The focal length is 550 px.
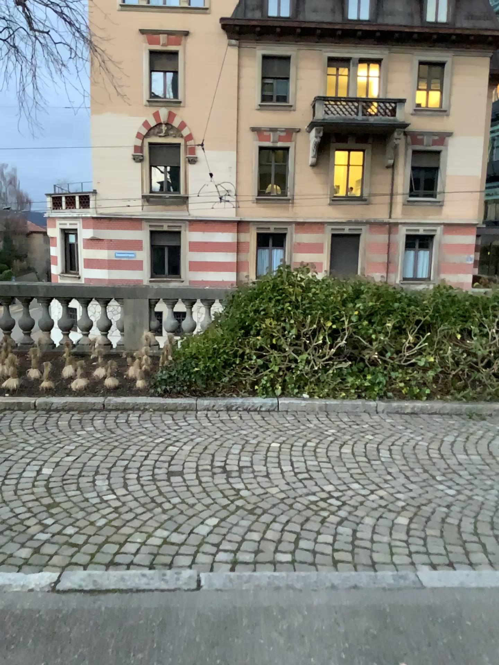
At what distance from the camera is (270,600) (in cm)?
248

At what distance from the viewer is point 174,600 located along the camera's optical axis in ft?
8.03

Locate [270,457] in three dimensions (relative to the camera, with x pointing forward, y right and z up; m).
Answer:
(4.43, 0.18, -1.06)

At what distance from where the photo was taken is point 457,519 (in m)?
3.48

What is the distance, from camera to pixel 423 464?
432 cm

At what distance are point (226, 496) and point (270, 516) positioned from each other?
0.40 metres

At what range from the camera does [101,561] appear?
288 centimetres

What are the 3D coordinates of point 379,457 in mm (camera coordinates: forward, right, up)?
(4457, 1062, -1071)

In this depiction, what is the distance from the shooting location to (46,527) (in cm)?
322

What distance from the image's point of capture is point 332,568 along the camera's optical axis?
2820 millimetres

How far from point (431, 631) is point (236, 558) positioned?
3.40ft

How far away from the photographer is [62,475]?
3951mm

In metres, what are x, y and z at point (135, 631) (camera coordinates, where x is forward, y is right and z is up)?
(2.22, -0.46, -1.24)

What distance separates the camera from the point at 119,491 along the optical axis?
12.3ft

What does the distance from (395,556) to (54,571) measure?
1.79m
